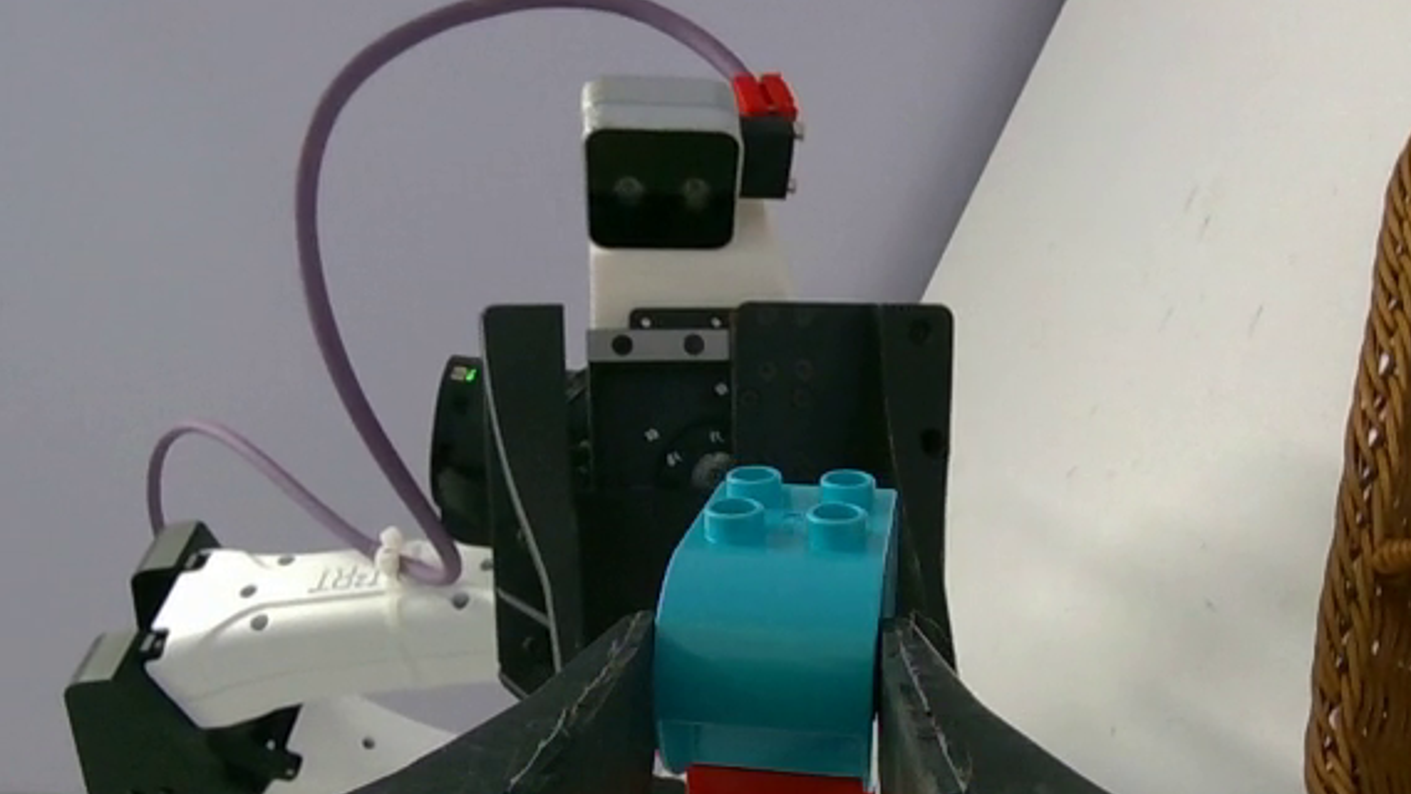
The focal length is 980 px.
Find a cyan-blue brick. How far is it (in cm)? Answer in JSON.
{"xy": [774, 606], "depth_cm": 14.2}
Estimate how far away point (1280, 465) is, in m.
0.45
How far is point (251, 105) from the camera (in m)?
0.67
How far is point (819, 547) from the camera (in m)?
0.15
